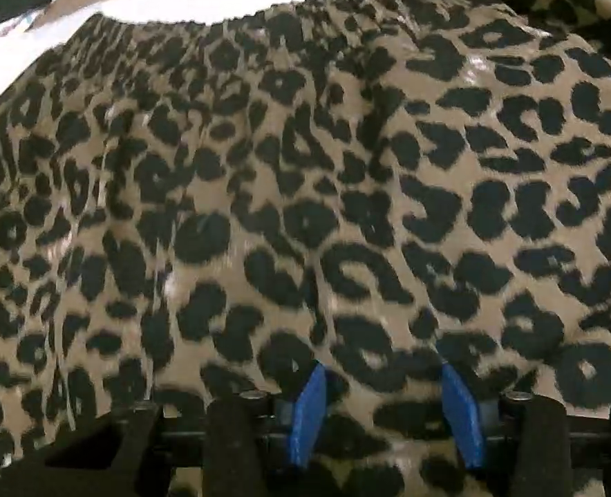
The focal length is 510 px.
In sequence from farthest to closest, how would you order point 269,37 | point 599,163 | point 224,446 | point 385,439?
point 269,37
point 599,163
point 385,439
point 224,446

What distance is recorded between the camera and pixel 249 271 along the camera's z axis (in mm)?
186

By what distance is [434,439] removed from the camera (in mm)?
148

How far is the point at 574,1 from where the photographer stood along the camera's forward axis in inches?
8.15

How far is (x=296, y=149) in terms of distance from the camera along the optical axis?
0.206 m

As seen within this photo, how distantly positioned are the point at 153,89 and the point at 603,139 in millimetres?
223

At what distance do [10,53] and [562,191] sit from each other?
19.66 inches

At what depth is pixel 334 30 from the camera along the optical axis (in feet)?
0.790

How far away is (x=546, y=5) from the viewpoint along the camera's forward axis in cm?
21.8

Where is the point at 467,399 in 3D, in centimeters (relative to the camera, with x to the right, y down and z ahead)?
(3.3, 3.2, 10.0)

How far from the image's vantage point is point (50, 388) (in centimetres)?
20.0

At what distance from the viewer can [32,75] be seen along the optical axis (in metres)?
0.299

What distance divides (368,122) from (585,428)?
15.8 centimetres

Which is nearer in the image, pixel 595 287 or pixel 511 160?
pixel 595 287

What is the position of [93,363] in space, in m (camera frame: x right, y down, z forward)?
(-0.083, 0.043, 0.184)

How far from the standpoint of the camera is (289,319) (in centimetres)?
18.0

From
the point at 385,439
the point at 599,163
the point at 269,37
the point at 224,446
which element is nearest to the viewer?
the point at 224,446

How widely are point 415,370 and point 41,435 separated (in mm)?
157

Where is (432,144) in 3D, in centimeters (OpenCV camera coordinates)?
(4.9, -4.1, 19.4)

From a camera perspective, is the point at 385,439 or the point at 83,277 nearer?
the point at 385,439

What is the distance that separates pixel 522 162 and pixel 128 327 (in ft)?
0.555

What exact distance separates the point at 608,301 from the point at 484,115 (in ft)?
0.299

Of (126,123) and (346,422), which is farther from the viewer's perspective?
(126,123)
